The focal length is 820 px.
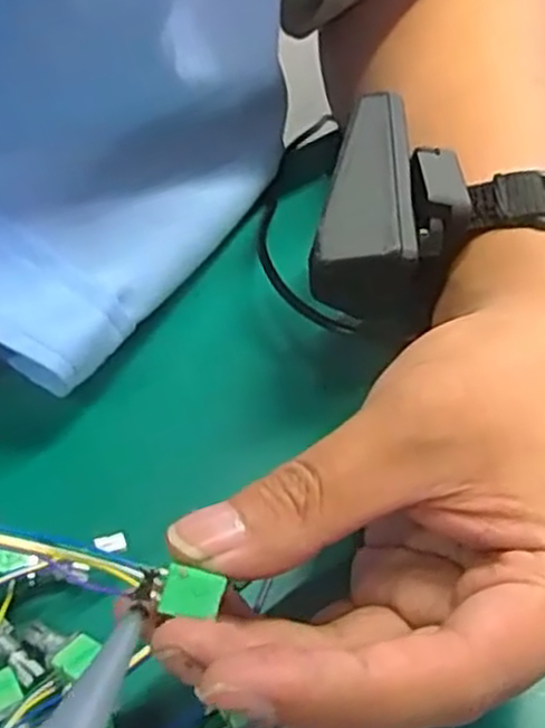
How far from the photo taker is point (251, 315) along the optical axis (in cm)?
31.3

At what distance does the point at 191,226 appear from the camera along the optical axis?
30.7cm

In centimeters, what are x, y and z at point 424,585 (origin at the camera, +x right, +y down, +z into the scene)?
(3.8, 5.6, 19.6)

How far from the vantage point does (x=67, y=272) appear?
0.26m

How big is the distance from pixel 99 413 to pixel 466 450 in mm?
145

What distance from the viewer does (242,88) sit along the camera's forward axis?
30.7 centimetres

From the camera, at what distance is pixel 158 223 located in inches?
11.70

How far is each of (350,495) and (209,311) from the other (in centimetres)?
15.1

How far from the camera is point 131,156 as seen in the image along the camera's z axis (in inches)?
11.05

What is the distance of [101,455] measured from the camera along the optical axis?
27.5cm

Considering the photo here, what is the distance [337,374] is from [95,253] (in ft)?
0.29

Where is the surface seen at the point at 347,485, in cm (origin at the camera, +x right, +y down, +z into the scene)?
(1.7, 2.8, 17.9)

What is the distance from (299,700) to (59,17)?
0.590 feet

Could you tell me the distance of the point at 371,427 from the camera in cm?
18.4

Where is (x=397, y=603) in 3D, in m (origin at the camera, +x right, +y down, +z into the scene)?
(0.032, 0.061, 0.198)

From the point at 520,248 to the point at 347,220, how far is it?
54 millimetres

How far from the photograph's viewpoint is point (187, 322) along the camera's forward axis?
312 millimetres
